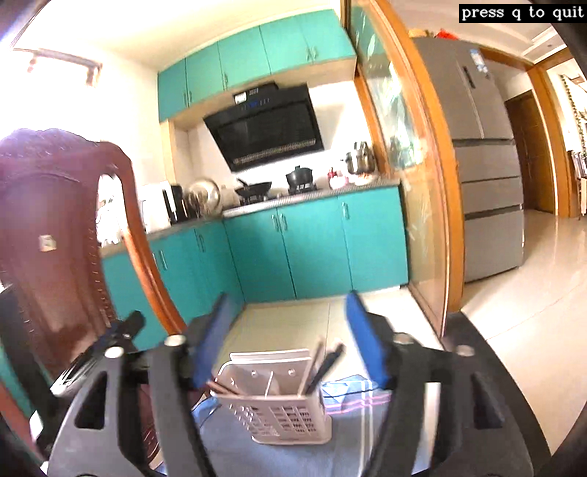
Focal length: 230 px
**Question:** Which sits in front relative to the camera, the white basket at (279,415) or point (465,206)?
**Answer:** white basket at (279,415)

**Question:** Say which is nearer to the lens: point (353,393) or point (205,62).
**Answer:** point (353,393)

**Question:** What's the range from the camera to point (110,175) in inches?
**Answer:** 12.4

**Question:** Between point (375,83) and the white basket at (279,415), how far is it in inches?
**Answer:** 70.1

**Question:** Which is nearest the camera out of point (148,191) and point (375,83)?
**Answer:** point (148,191)

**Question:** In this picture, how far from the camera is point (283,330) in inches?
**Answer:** 53.2

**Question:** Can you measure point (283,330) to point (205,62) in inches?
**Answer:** 89.2

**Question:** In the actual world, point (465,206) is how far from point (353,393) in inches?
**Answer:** 54.2

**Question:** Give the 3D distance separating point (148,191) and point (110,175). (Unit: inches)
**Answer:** 33.6

